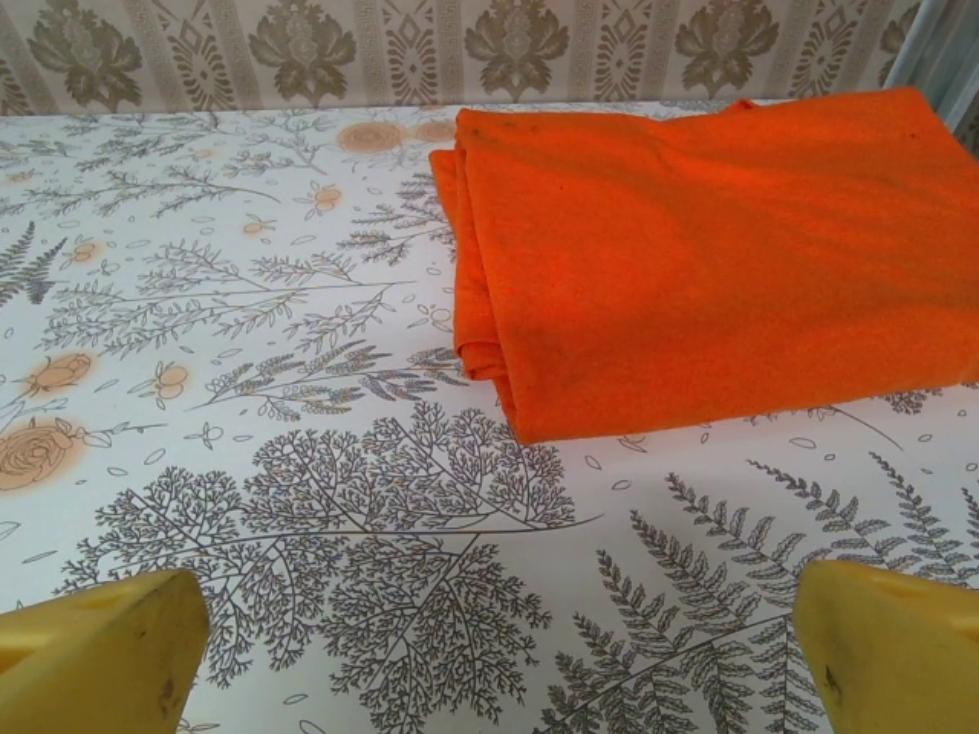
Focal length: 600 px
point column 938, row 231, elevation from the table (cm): 1.9
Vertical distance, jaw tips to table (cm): 7.9
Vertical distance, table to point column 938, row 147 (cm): 2.4
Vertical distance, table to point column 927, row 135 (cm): 2.5
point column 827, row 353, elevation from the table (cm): 2.2
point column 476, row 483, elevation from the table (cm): 0.0
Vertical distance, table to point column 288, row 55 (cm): 1.9
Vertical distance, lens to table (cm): 17.2
